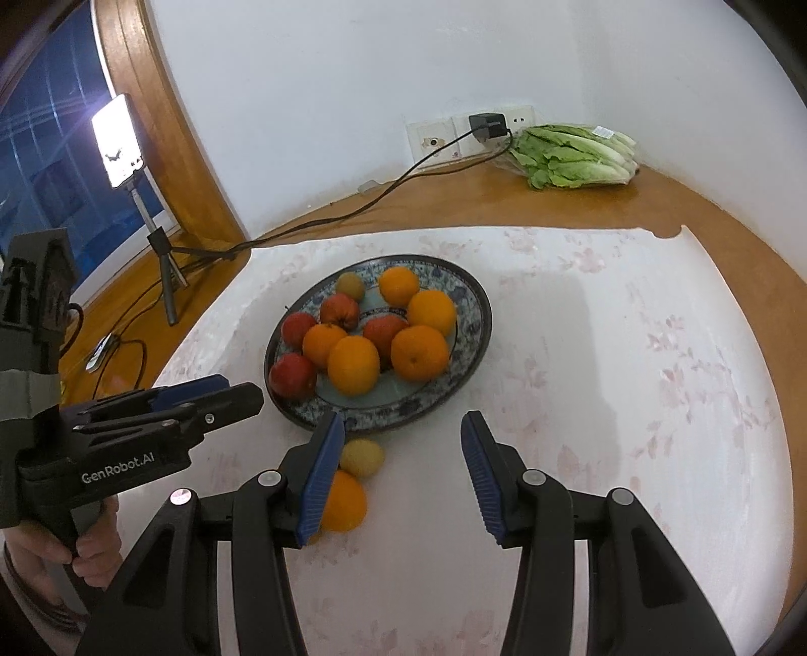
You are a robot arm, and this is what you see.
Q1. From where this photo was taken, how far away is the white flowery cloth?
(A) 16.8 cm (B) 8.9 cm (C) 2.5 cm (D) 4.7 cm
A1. (A)

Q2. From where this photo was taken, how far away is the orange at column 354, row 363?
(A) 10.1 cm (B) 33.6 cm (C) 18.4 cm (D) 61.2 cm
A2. (C)

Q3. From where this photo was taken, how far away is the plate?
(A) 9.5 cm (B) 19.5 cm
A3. (B)

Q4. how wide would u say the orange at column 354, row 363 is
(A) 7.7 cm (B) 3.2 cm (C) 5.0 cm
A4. (B)

